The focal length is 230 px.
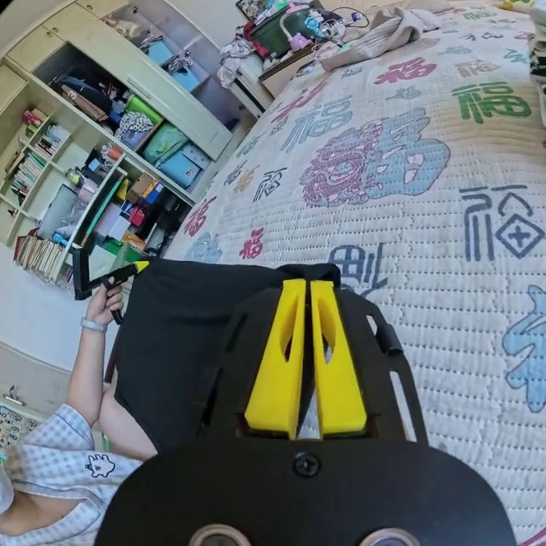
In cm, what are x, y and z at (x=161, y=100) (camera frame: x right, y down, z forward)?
(-108.8, -158.7, 170.3)

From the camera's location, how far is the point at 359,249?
197 millimetres

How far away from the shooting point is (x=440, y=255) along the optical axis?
0.468 ft

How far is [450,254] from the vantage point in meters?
0.137

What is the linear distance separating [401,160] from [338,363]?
230 mm

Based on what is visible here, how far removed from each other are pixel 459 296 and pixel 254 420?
0.148 meters

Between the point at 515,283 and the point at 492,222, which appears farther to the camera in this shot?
the point at 492,222

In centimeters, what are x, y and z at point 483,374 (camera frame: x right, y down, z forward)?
(12.3, 6.0, 9.1)

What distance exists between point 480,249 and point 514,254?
26 millimetres

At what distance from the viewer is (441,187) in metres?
0.160

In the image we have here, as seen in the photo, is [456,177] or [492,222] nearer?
[492,222]

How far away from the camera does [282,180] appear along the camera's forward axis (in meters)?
0.343

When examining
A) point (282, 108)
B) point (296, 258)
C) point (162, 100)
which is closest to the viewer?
point (296, 258)

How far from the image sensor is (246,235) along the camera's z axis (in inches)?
13.75

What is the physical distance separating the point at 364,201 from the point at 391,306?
0.114 metres

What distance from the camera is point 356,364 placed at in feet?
0.227

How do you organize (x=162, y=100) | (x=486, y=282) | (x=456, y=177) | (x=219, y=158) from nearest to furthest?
(x=486, y=282)
(x=456, y=177)
(x=162, y=100)
(x=219, y=158)

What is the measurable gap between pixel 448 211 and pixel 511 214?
5.3cm

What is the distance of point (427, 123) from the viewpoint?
0.200 m

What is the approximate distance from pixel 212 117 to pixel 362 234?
2586 mm

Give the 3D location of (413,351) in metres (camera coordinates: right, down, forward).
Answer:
(0.094, 0.053, 0.131)

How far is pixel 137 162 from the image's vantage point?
1.738 meters

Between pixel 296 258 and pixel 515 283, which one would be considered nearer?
pixel 515 283
